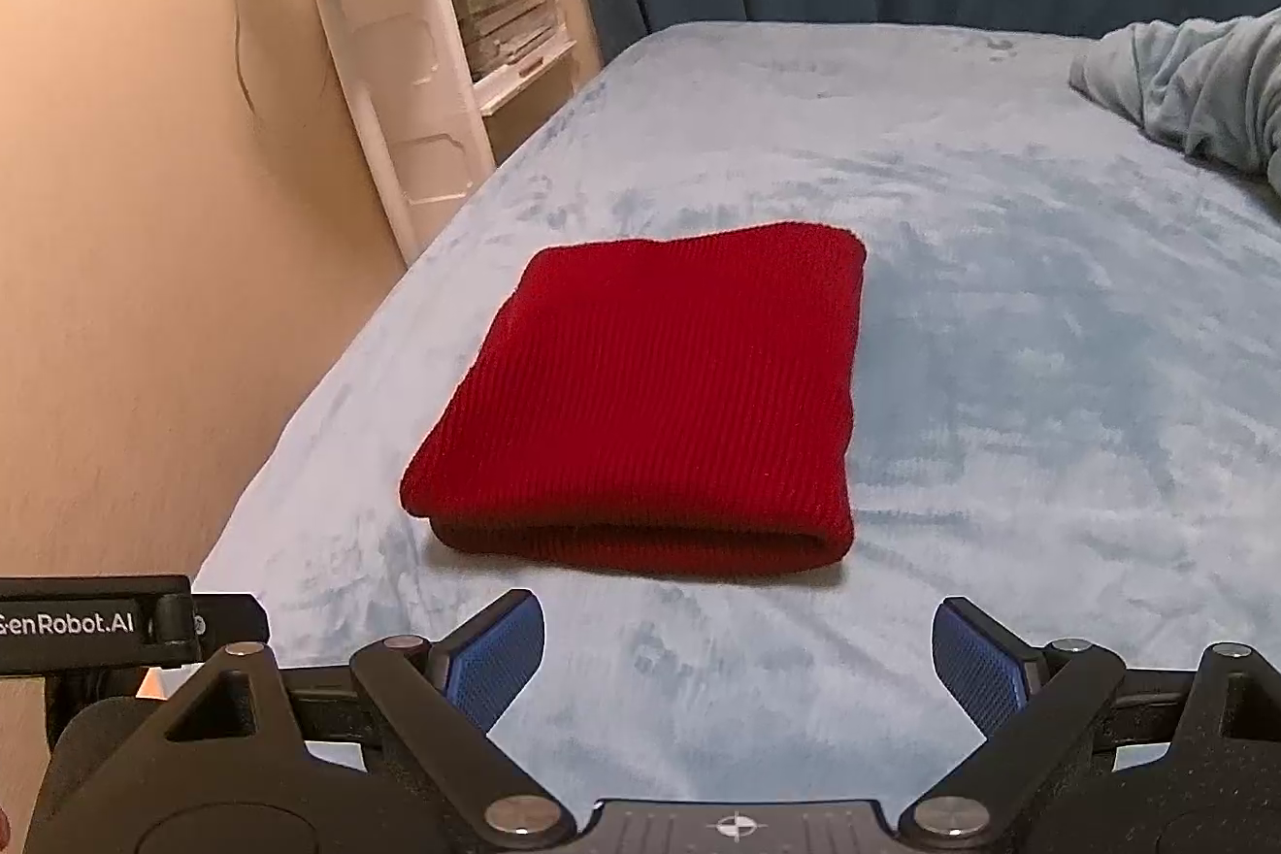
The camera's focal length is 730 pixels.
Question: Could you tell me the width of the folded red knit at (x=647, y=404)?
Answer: 24.3 cm

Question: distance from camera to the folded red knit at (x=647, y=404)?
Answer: 41.4 cm

